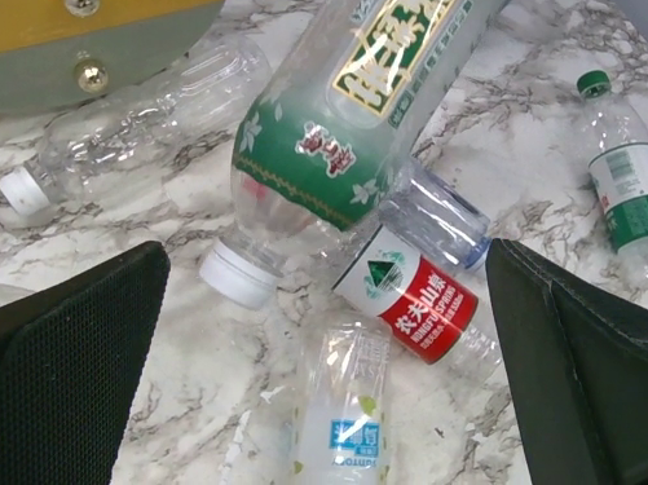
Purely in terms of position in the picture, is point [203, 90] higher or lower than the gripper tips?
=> Higher.
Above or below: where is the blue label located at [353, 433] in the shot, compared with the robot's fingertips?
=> Below.
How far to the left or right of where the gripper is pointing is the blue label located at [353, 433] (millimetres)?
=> Right by 8 millimetres.
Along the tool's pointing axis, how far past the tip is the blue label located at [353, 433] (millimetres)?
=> 18 millimetres.
